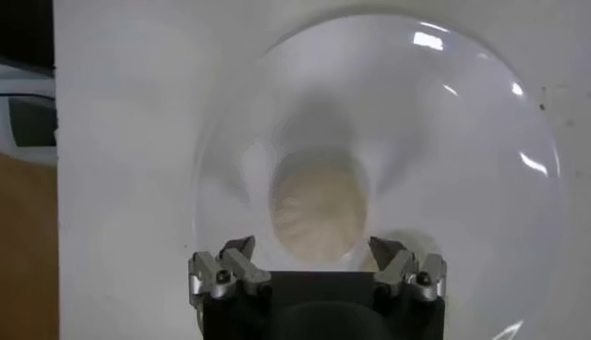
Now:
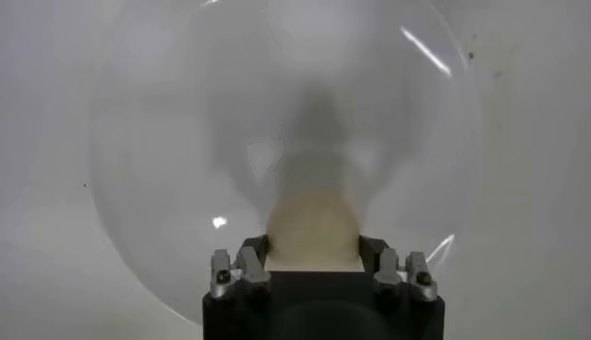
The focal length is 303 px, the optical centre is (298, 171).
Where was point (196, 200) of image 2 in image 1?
[288, 263]
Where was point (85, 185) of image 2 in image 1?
[184, 249]
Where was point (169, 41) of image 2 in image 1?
[264, 115]
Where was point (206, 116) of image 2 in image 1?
[297, 183]
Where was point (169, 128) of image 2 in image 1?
[263, 196]
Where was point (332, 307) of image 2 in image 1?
on the gripper
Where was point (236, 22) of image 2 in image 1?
[325, 94]
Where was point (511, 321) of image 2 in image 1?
out of view
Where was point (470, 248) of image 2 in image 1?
[561, 304]
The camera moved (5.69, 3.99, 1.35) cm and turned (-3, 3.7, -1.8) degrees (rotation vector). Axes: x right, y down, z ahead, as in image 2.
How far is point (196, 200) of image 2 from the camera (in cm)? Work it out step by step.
Match in image 1: (288, 263)
Lens distortion: small
With the camera's turn undone = (288, 263) rotated by (3, -3.7, 1.8) degrees = (266, 246)
Disparity in x = 266 − 196 = 70 px
Pixels from centre = 266 − 298 = -32 px
Depth = (focal length × move right − pixels from centre × move ahead) ÷ disparity = (303 × 5.69 − (-32) × 1.35) ÷ 70 = (1724.07 − (-43.2)) ÷ 70 = 1767.27 ÷ 70 = 25.2 cm
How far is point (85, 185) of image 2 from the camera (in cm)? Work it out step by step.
Match in image 1: (184, 249)
Lens distortion: small
With the camera's turn undone = (184, 249) rotated by (3, -3.7, 1.8) degrees = (160, 230)
Disparity in x = 160 − 85 = 75 px
Pixels from centre = 160 − 298 = -138 px
Depth = (focal length × move right − pixels from centre × move ahead) ÷ disparity = (303 × 5.69 − (-138) × 1.35) ÷ 75 = (1724.07 − (-186.3)) ÷ 75 = 1910.37 ÷ 75 = 25.5 cm
